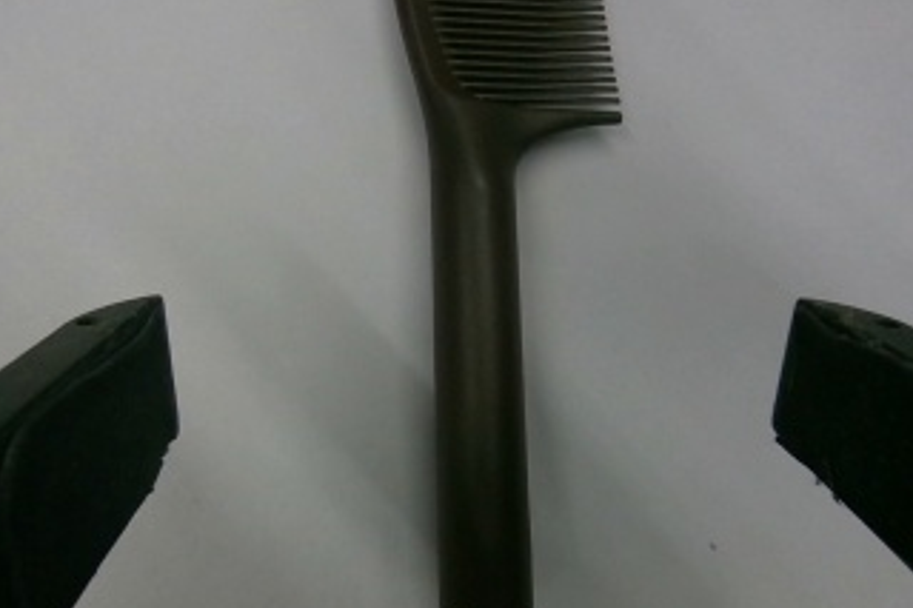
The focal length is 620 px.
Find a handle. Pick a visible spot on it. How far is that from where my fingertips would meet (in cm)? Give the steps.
Where the fingertips would meet: pixel (470, 315), depth ≈ 11.2 cm
Handle: pixel (477, 352), depth ≈ 12.8 cm
Ahead = object depth - fingertip depth = 12.8 - 11.2 = 1.6 cm
Right of the fingertips ≈ 0.3 cm
Down from the fingertips ≈ 0.9 cm
Total distance = √(ahead² + right² + down²) = √(1.6² + 0.3² + 0.9²) = 1.9 cm
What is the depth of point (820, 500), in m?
0.141
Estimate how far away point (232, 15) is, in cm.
14.8
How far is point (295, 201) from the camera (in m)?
0.144
